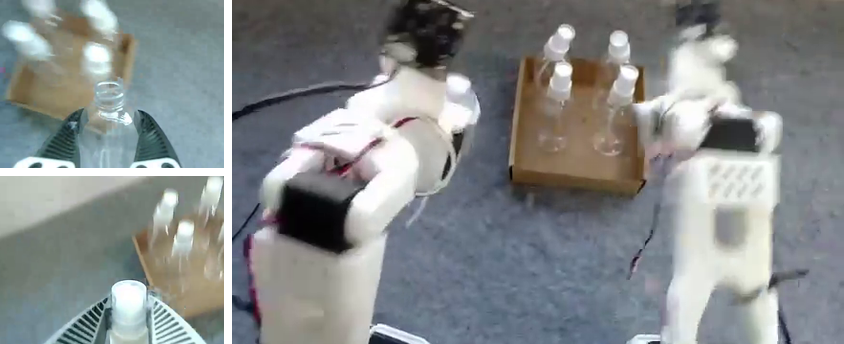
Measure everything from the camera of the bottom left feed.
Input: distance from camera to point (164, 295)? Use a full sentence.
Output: Point (164, 295) sits 13.8 inches from the camera.
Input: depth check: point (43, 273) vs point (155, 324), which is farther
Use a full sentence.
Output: Between point (43, 273) and point (155, 324), the one lying at greater depth is point (43, 273).
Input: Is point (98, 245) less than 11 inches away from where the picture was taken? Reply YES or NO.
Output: NO
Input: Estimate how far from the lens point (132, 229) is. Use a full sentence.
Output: Point (132, 229) appears at a camera distance of 17.0 inches.
